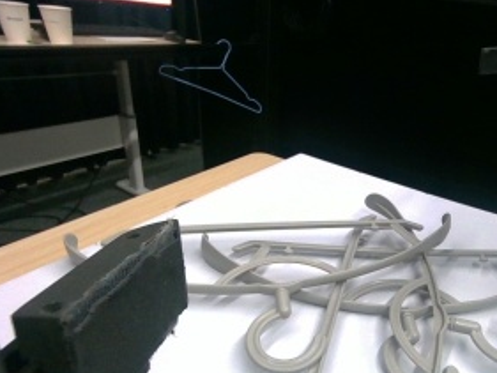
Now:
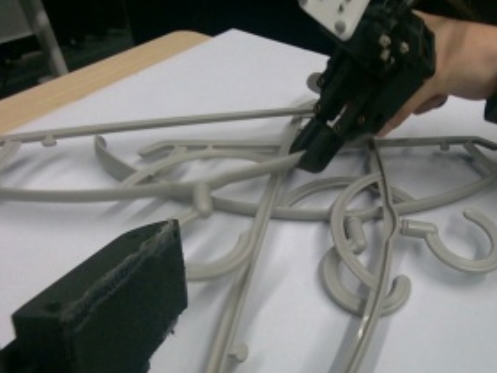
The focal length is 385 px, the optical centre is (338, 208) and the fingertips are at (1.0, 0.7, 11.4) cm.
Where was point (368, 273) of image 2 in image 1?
[423, 358]
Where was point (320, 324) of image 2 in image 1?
out of view
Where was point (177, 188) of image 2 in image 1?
[263, 288]
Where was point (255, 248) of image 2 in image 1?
[327, 333]
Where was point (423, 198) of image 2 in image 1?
[467, 301]
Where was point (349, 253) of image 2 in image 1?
[406, 342]
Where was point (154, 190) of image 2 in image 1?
[243, 288]
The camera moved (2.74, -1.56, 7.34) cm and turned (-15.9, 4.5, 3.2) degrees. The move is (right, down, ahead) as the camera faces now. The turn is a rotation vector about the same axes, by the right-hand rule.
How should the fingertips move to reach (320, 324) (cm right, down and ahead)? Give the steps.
In image 1: out of view, so can't triangulate
Depth ≈ 25.2 cm
Right of the camera = (x - centre x) * depth / focal length = (320 - 338) * 25.2 / 385 = -1.2 cm
Down from the camera = (y - centre y) * depth / focal length = (324 - 208) * 25.2 / 385 = 7.6 cm
Offset = (right, down, depth) - fingertips = (-1.2, 7.6, 25.2) - (1.0, 0.7, 11.4) = (-2.2, 6.9, 13.8) cm
Would the fingertips close on that exact spot? no
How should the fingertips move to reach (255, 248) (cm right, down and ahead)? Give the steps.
In image 1: (327, 333)
Lens distortion: small
Corrected for the turn = (327, 333) rotated by (15.9, -4.5, -3.2) degrees = (302, 224)
Shift in x = 302 - 255 = 47 px
Pixels from centre = 302 - 338 = -36 px
Depth = (focal length * move right - pixels from centre * move ahead) / shift = (385 * 2.74 - (-36) * 7.34) / 47 = (1054.9 - (-264.24)) / 47 = 1319.14 / 47 = 28.1 cm
Right of the camera = (x - centre x) * depth / focal length = (255 - 338) * 28.1 / 385 = -6.1 cm
Down from the camera = (y - centre y) * depth / focal length = (248 - 208) * 28.1 / 385 = 2.9 cm
Offset = (right, down, depth) - fingertips = (-6.1, 2.9, 28.1) - (1.0, 0.7, 11.4) = (-7.1, 2.2, 16.7) cm
Would the fingertips close on that exact spot? no
